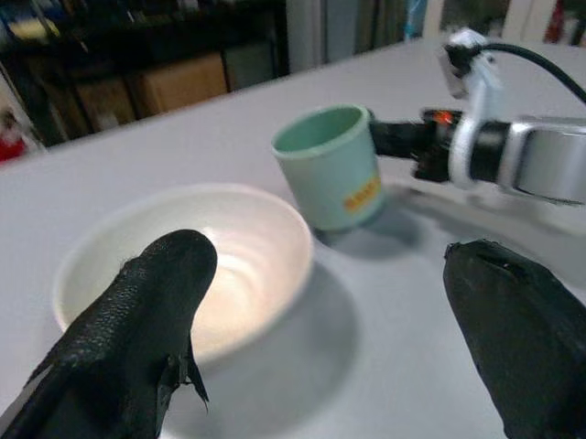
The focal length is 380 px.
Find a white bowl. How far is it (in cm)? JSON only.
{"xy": [244, 247], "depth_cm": 28.8}
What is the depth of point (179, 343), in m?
0.08
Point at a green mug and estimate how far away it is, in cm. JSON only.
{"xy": [330, 165], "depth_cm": 28.2}
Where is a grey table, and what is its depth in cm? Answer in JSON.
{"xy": [385, 367], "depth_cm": 23.4}
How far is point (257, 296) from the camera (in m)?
0.27
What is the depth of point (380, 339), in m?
0.25
